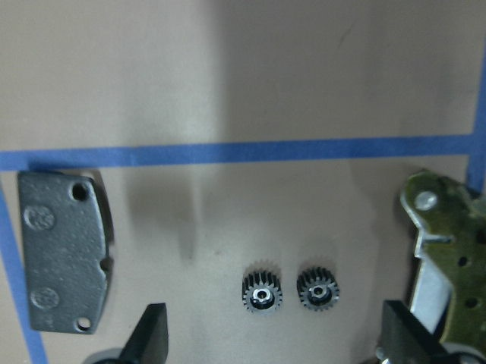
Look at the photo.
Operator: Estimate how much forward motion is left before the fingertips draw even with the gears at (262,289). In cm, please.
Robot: 2.9
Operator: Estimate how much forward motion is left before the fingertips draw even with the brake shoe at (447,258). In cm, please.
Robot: 1.6
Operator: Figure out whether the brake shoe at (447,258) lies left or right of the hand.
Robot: right
